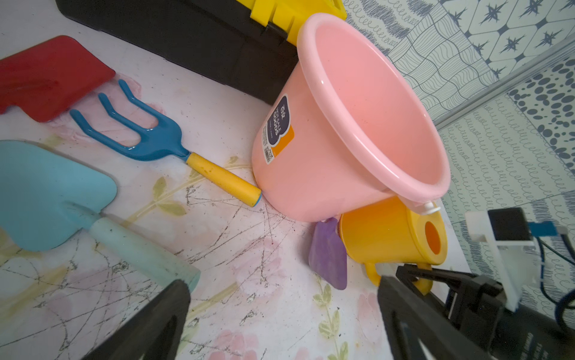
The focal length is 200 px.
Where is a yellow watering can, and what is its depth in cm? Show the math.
Position in the image: (391, 236)
Edges: (348, 254), (443, 222)
Size in the image = √((443 − 348)² + (254 − 222)²) = 100 px
Actual size ≈ 14.8 cm
Depth = focal length × actual size / size in the image = 200 × 14.8 / 100 = 29.6 cm
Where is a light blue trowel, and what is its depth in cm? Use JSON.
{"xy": [52, 193], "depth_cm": 18.2}
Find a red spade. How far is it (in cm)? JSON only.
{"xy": [50, 77], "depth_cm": 21.2}
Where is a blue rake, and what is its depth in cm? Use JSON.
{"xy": [149, 140], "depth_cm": 24.2}
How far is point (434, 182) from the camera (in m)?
0.193
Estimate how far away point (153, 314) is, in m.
0.072
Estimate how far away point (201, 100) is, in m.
0.315
